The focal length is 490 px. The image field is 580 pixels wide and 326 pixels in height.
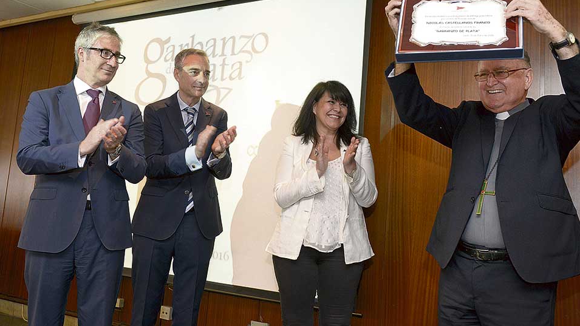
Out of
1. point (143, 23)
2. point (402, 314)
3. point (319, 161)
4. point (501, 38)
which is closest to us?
point (501, 38)

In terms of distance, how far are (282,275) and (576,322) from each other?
1.44 meters

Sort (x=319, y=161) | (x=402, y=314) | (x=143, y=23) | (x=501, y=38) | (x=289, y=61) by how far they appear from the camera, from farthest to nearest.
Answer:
1. (x=143, y=23)
2. (x=289, y=61)
3. (x=402, y=314)
4. (x=319, y=161)
5. (x=501, y=38)

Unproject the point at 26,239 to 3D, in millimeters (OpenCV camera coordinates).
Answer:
(-1029, 299, 1895)

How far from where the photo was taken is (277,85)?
3309 millimetres

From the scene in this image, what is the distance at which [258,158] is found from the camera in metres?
3.31

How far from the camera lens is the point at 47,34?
4.65 meters

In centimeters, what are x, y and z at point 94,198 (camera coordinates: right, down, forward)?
(-80, 15, 198)

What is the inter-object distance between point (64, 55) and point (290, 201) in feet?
10.4

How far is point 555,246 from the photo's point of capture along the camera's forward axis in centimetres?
165

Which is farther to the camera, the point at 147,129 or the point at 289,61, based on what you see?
the point at 289,61

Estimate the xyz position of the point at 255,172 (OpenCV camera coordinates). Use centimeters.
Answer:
(-23, 7, 331)

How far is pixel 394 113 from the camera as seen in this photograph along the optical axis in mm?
2968

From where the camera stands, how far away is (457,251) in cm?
182

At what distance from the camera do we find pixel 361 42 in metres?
3.06

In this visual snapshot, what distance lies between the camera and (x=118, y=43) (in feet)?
7.14

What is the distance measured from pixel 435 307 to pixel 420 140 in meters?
0.95

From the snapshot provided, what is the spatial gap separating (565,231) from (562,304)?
0.97 meters

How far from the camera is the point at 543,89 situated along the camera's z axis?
8.55 feet

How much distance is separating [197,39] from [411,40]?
7.74 feet

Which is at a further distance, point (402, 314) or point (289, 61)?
point (289, 61)

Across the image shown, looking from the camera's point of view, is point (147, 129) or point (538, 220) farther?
point (147, 129)

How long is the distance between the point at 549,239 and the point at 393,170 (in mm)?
1314
